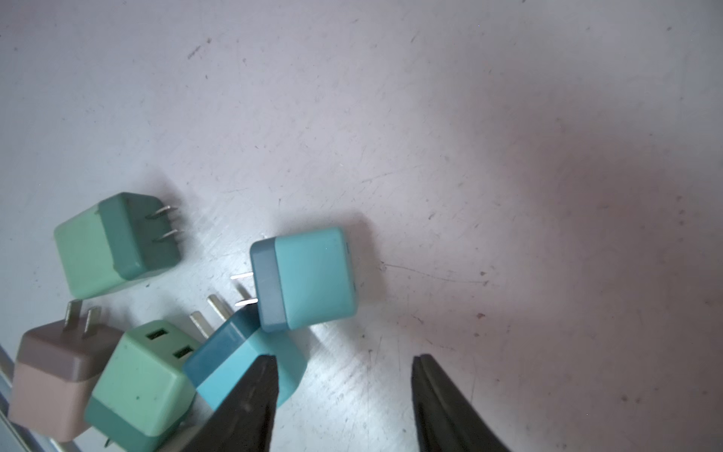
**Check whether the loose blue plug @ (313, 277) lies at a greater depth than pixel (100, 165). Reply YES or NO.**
NO.

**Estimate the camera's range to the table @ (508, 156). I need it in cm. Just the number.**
13.3

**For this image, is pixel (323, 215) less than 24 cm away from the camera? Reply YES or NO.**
YES.

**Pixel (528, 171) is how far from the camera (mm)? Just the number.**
131

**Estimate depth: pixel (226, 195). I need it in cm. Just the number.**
14.7

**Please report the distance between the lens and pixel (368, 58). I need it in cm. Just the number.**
14.1

